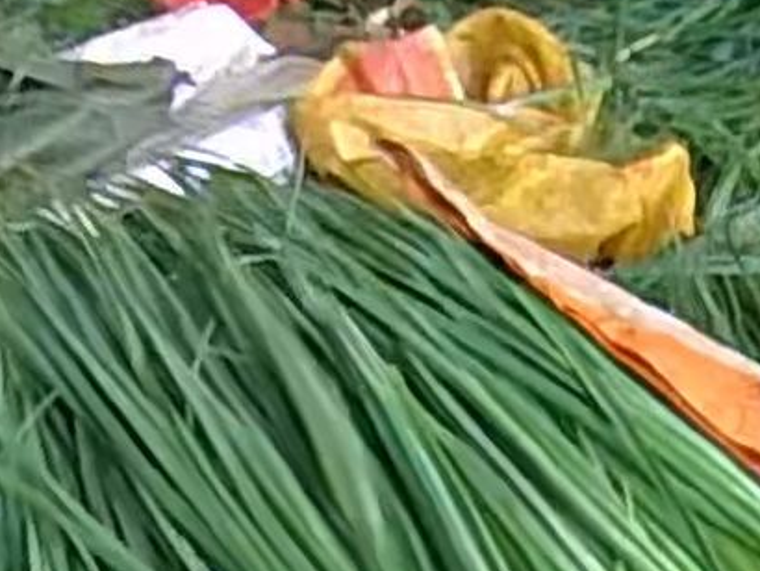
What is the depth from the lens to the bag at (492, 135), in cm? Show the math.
Edge pixels: (290, 106), (694, 228)
Physical size across the view ≈ 39.6 cm
Apparent size = √((694 - 290)² + (228 - 106)²) = 422 px
Focal length ≈ 1430 px
Distance = focal length × physical size / apparent size = 1430 × 39.6 / 422 = 134.2 cm
